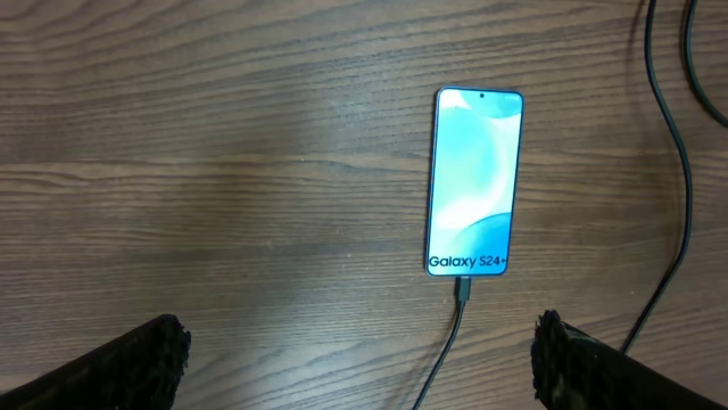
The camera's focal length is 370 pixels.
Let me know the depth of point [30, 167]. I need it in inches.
10.3 inches
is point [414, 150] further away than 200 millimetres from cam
yes
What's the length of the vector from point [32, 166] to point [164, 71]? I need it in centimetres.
11.6 centimetres
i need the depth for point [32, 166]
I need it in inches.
10.3 inches
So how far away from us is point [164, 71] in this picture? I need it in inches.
10.5 inches
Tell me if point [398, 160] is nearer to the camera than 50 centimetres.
yes
